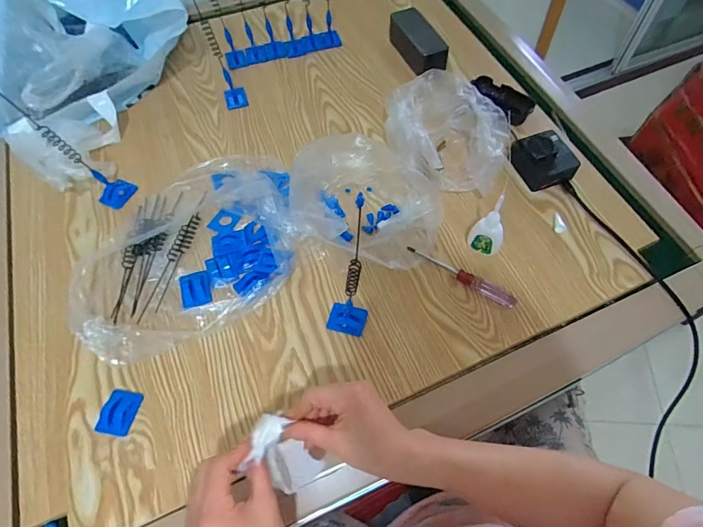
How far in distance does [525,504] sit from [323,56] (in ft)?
2.429

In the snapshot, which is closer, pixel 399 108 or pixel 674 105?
pixel 399 108

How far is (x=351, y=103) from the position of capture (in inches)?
27.25

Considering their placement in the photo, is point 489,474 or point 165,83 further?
point 165,83

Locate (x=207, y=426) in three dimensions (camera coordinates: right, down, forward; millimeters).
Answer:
(-152, 176, 459)

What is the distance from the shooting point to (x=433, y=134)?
0.642 meters

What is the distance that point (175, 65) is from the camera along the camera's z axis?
0.765m

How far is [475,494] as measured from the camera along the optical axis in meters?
0.364

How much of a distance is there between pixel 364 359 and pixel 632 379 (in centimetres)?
109.9

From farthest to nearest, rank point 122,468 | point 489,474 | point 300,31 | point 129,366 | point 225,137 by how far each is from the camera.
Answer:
point 300,31 → point 225,137 → point 129,366 → point 122,468 → point 489,474

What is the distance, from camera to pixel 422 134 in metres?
0.537

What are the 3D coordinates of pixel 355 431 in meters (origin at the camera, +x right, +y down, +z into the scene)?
(0.005, 0.146, 0.358)

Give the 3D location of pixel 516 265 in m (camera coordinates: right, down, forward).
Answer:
(0.219, 0.002, 0.524)

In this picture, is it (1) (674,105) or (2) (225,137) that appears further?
(1) (674,105)

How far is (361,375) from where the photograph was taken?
1.553 feet

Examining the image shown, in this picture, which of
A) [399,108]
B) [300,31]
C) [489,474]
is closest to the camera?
[489,474]

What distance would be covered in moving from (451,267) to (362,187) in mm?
178

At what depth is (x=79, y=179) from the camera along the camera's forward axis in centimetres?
63.1

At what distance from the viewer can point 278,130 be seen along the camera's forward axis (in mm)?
670

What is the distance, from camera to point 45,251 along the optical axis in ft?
1.916

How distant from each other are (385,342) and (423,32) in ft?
1.745

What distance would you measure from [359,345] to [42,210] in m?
0.491

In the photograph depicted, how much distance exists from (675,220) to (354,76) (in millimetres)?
554
